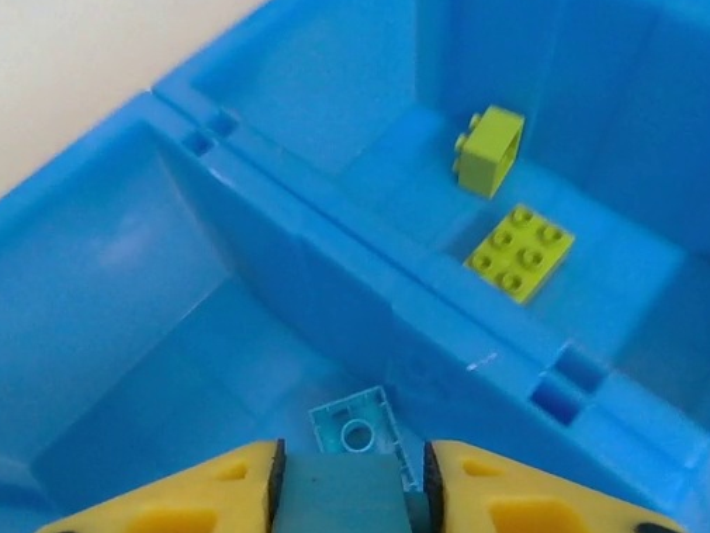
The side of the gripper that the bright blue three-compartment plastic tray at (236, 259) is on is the left.
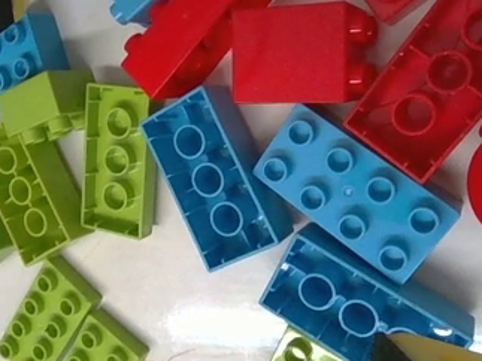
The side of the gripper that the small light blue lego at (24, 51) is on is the left.
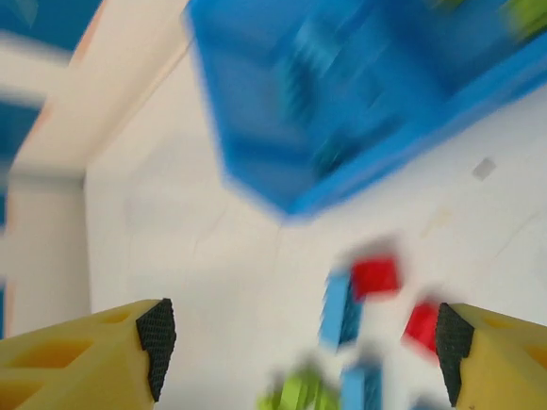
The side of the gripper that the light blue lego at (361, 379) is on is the right.
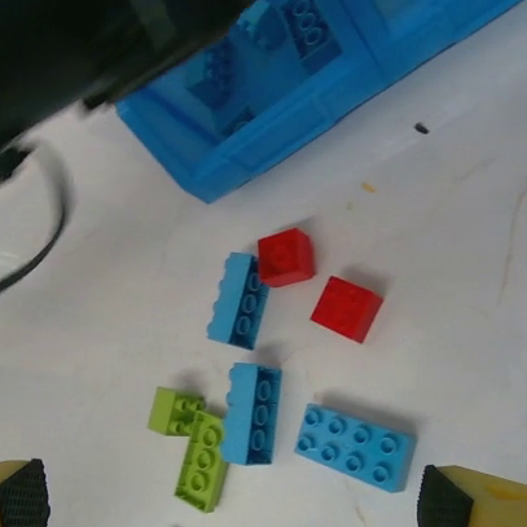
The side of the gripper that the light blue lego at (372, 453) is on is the right.
